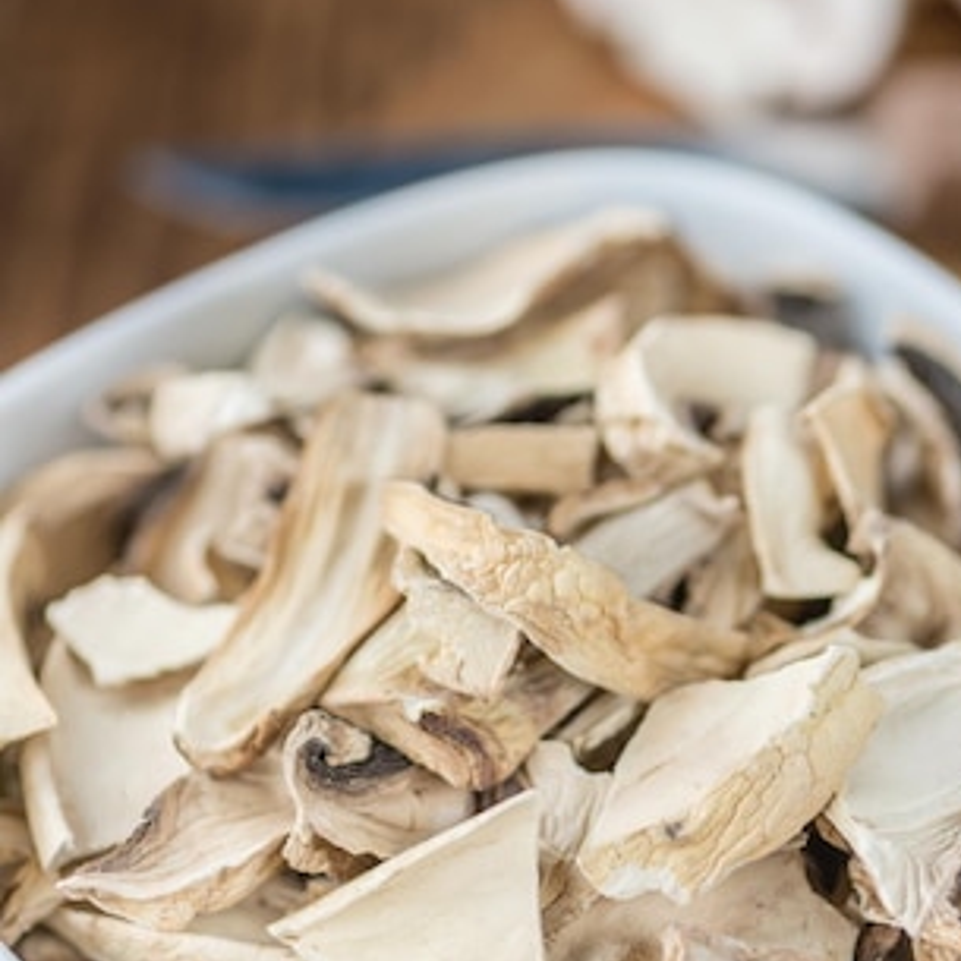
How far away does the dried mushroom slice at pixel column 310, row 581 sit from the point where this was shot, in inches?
15.0 inches

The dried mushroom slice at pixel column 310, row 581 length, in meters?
0.038 meters

